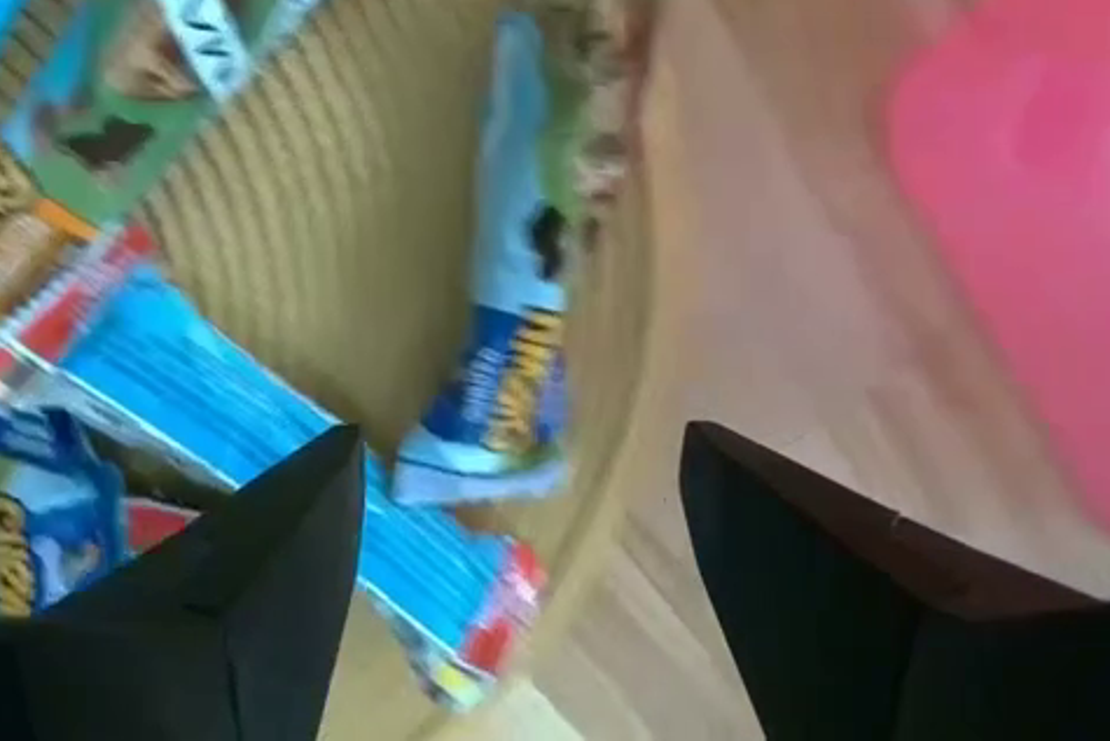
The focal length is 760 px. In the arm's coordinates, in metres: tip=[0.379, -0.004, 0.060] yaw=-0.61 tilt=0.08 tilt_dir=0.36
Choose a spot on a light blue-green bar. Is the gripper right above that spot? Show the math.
Light blue-green bar: at (494, 400)
Spot straight below the gripper: (495, 349)
Offset right in the picture ~ 0.001 m
Offset up in the picture ~ -0.012 m
Picture right, in the arm's axes = (cos(yaw), sin(yaw)) = (cos(-0.61), sin(-0.61)) = (0.820, -0.573)
Picture up, in the arm's axes = (-sin(yaw), cos(yaw)) = (0.573, 0.820)
Move = offset right * picture right + offset up * picture up = 0.001 * (0.820, -0.573) + (-0.012) * (0.573, 0.820) = (-0.006, -0.010) m
New position = tip + move = (0.379, -0.004) + (-0.006, -0.010) = (0.373, -0.014) m
Distance to move = sqrt((-0.006)**2 + (-0.010)**2) = 0.012 m
Lined up (within 0.02 m)? 0.012 < 0.02, so yes
